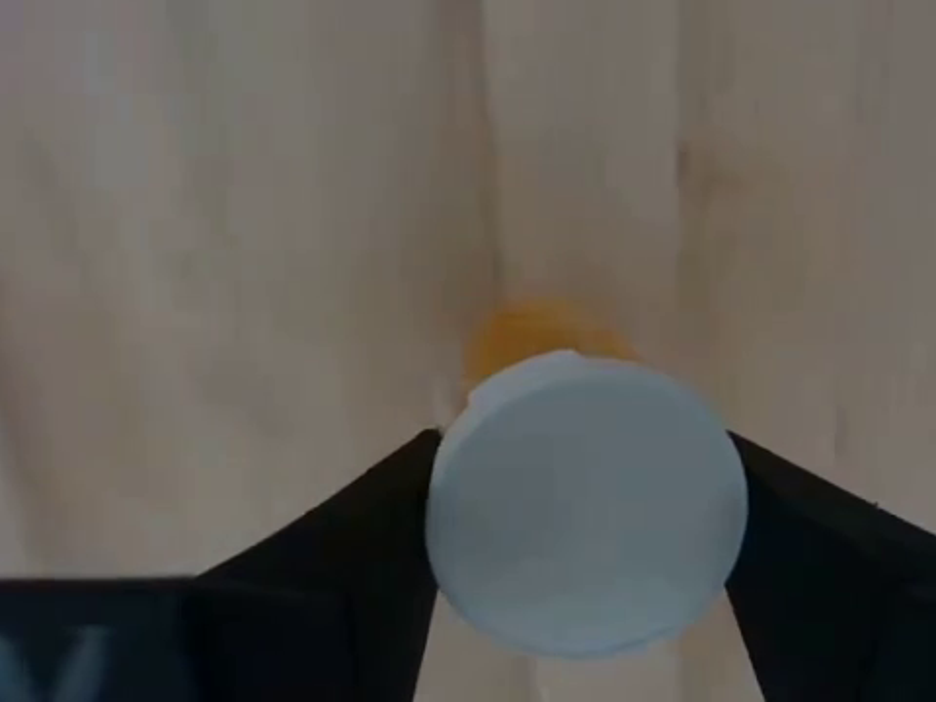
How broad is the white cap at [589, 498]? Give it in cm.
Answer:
4.2 cm
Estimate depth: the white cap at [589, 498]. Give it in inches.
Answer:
3.3 in
